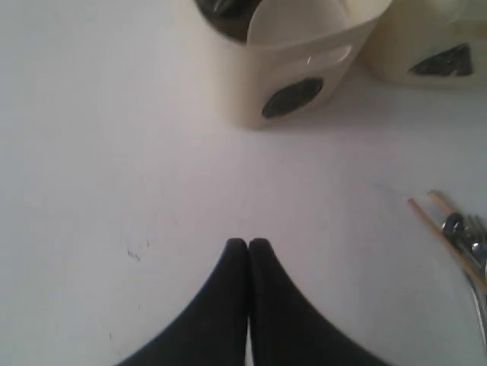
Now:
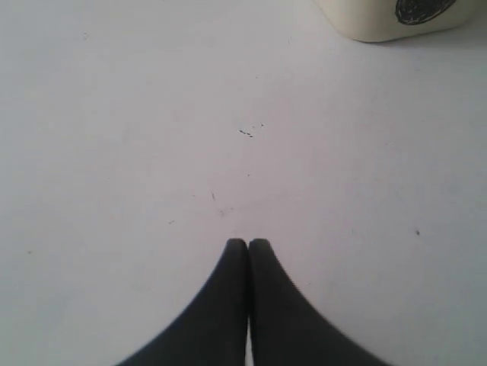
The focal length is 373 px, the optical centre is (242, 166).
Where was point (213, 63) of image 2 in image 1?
[101, 164]
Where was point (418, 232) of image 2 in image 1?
hidden
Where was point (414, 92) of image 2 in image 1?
[277, 193]
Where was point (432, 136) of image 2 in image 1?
[286, 245]
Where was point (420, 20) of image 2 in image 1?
[285, 115]
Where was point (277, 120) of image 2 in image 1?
[164, 237]
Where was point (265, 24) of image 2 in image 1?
[149, 101]
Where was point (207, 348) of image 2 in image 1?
on the gripper
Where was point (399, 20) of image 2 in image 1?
[266, 118]
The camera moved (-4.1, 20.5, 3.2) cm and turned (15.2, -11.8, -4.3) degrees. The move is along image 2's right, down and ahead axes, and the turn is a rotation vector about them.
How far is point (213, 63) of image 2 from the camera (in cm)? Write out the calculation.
Same point in image 1: (101, 164)
Lens distortion: small
Without the rotation = (101, 164) rotated by (-15.2, 11.8, 4.3) degrees = (178, 255)
Shift in y = 255 - 63 = 192 px
Pixels from centre = 255 - 166 = 89 px
Depth = (focal length * move down - pixels from centre * move ahead) / shift = (373 * 20.5 - 89 * 3.2) / 192 = (7646.5 - 284.8) / 192 = 7361.7 / 192 = 38.3 cm
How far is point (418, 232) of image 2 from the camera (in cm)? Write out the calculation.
Same point in image 1: hidden, so can't triangulate
Depth ~ 24.2 cm
